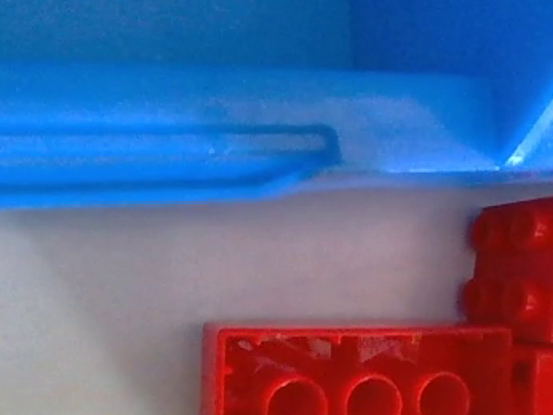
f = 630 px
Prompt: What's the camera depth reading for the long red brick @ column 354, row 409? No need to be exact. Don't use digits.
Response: five inches

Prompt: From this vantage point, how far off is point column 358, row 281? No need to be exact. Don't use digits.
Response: six inches

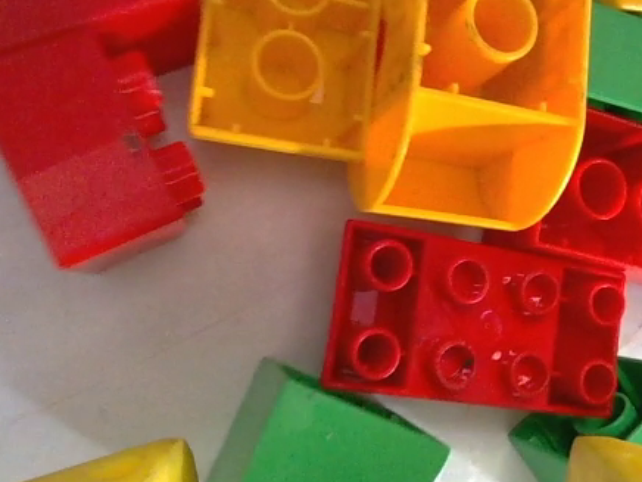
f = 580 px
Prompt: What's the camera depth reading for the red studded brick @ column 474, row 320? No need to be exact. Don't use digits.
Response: four inches

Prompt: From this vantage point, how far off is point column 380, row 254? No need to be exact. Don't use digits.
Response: four inches

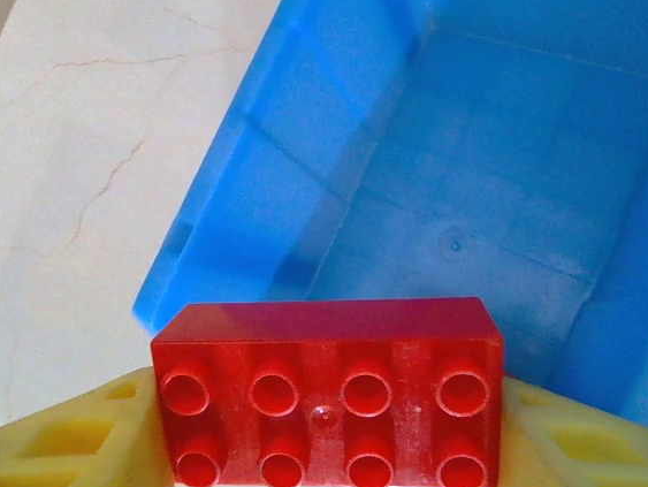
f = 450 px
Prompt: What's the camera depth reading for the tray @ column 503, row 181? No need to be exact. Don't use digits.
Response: nine inches

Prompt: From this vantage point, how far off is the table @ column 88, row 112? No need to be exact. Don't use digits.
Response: thirteen inches

